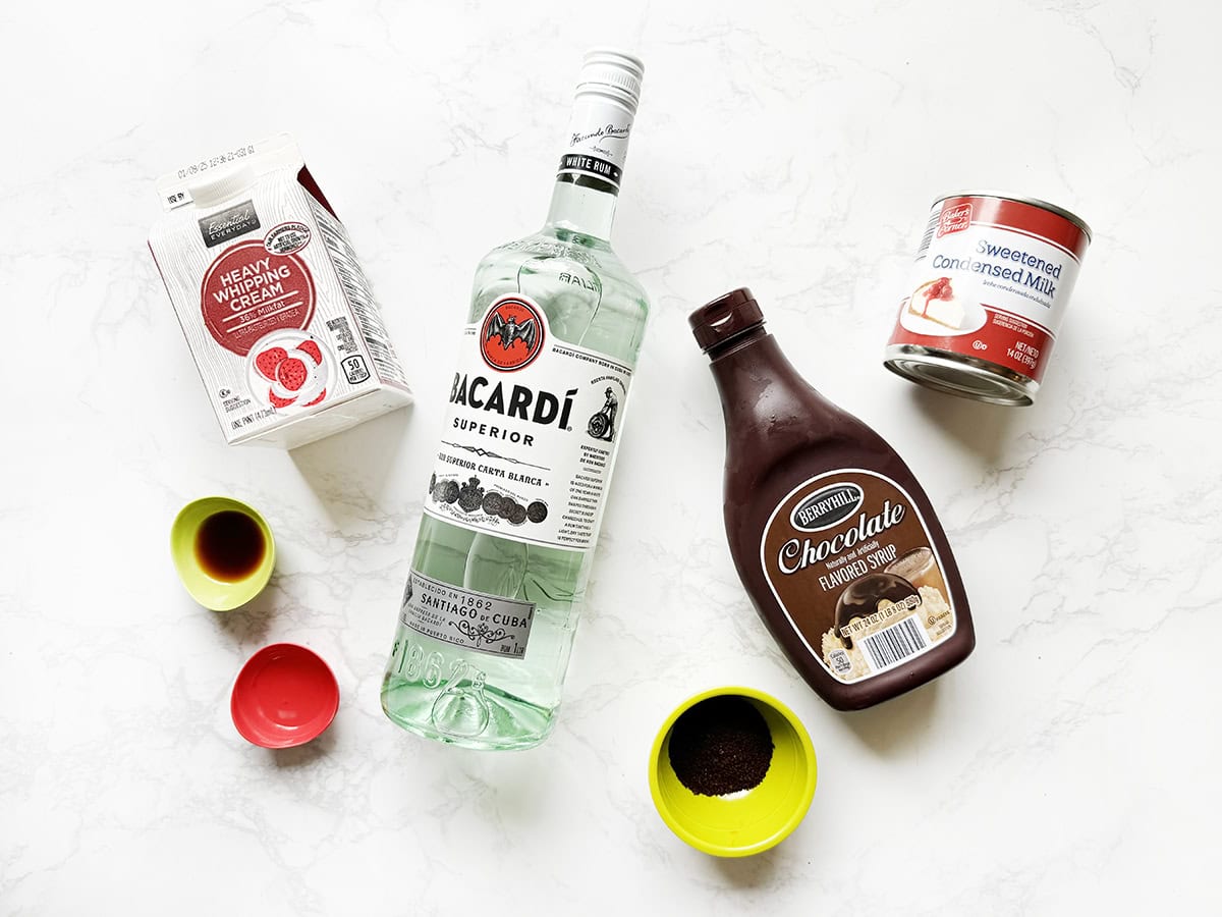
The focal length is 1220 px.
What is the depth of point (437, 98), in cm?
61.2
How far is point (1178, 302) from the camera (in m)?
0.604
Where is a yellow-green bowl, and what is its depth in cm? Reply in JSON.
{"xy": [750, 806], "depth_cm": 58.0}
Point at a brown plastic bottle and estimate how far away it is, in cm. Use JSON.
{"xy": [829, 527], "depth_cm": 57.2}
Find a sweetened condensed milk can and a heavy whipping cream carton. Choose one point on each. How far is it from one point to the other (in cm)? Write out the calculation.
Sweetened condensed milk can: pixel (986, 295), depth ~ 53.9 cm
Heavy whipping cream carton: pixel (271, 299), depth ~ 54.4 cm
Offset across the image ~ 31.7 cm
Depth offset = 54.4 - 53.9 = 0.5 cm
Straight-line distance = sqrt(offset across the image**2 + depth offset**2) = sqrt(31.7**2 + 0.5**2) = 31.7 cm
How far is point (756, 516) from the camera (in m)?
0.575
